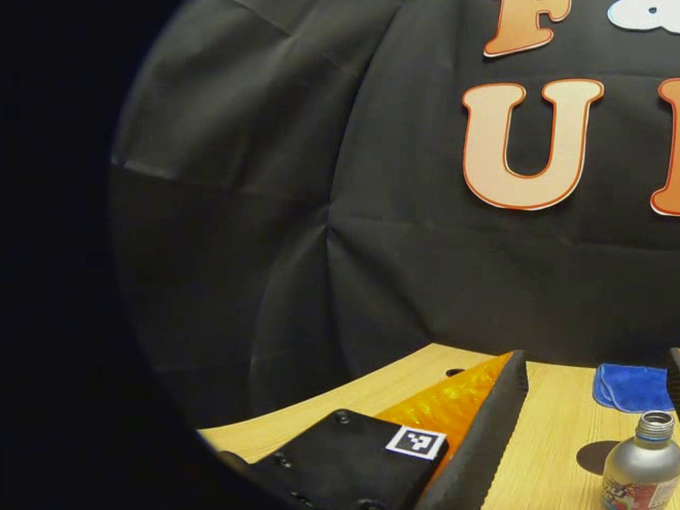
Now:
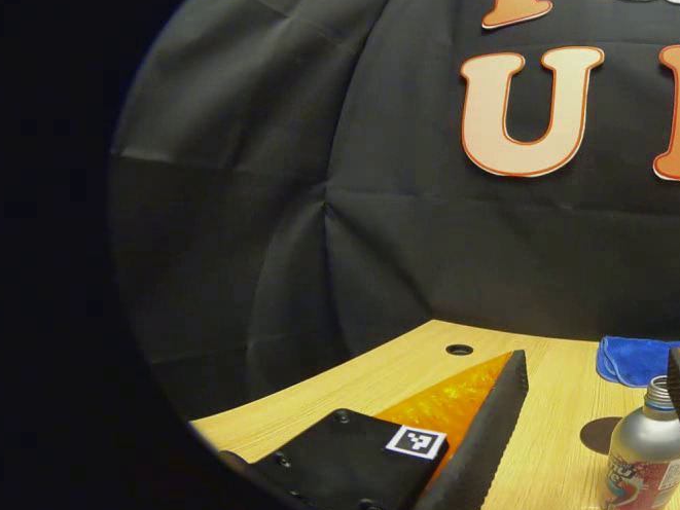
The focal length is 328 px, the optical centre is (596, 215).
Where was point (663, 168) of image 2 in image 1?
[660, 203]
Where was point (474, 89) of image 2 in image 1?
[476, 120]
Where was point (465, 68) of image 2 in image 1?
[467, 97]
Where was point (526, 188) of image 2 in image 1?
[526, 221]
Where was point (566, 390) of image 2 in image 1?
[563, 414]
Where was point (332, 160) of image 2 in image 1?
[335, 184]
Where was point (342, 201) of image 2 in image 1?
[344, 225]
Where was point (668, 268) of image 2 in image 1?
[663, 299]
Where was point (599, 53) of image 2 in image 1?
[599, 87]
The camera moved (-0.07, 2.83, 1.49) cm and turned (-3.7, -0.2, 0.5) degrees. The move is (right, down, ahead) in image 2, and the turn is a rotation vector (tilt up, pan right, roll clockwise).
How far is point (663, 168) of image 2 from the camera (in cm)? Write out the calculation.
Match in image 1: (660, 203)
Lens distortion: too large to triangulate
Estimated depth ≈ 53.3 cm
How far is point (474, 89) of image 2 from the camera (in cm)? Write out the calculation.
Match in image 1: (476, 120)
Lens distortion: too large to triangulate
Estimated depth ≈ 55.8 cm
